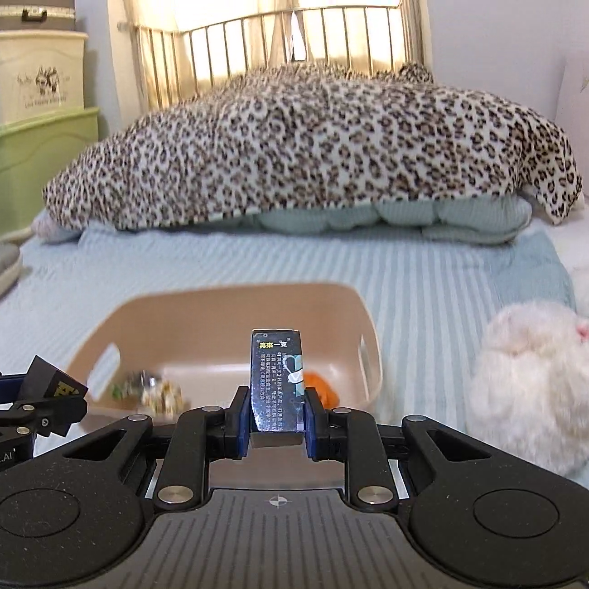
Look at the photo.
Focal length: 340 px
| farther from viewpoint the teal quilt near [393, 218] vs the beige plastic bin | The teal quilt. |
| the dark printed box width (real) | 2.0 cm. |
| camera-nearest of the blurred mixed packet and the dark printed box | The dark printed box. |
| the white plush toy range from camera | 24.0 cm. |
